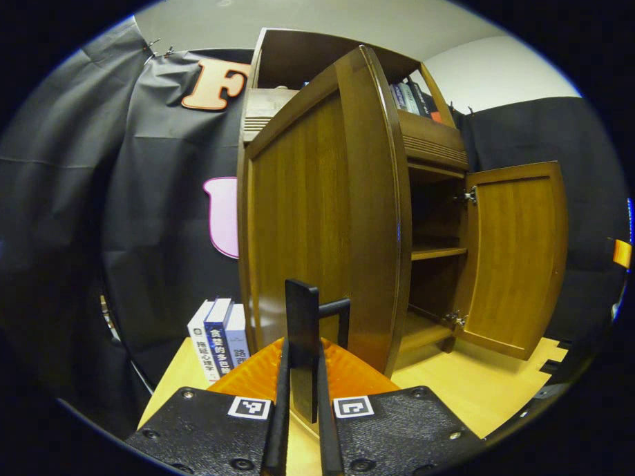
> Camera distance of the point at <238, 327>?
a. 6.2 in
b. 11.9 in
a
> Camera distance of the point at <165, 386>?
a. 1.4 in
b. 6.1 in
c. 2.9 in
b
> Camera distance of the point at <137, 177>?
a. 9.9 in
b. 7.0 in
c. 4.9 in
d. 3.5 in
a
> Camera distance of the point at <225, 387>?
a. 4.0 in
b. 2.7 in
b
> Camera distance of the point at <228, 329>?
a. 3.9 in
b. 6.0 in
b
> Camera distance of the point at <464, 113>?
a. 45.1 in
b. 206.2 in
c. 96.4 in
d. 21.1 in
d
